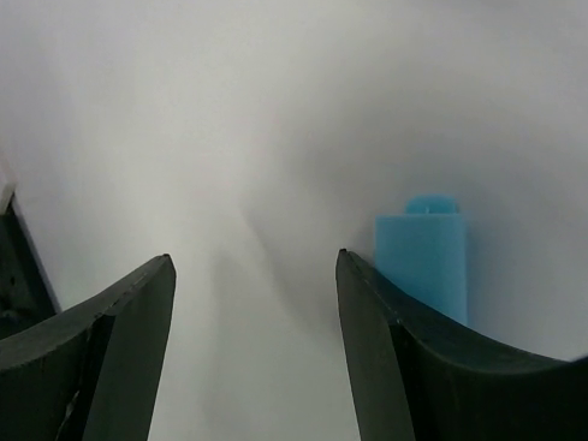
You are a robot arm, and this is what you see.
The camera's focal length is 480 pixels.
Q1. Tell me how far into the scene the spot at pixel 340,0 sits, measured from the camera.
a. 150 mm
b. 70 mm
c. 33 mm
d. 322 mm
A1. a. 150 mm

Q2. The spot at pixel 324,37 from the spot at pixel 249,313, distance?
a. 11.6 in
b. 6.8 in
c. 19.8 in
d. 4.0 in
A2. d. 4.0 in

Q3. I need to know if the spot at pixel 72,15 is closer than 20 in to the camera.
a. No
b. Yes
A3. b. Yes

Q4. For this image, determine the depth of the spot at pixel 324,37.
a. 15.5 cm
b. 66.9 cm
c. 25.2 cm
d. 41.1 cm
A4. a. 15.5 cm

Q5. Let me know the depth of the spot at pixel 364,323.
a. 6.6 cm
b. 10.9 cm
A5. b. 10.9 cm

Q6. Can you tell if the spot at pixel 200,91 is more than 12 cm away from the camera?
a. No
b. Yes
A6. b. Yes

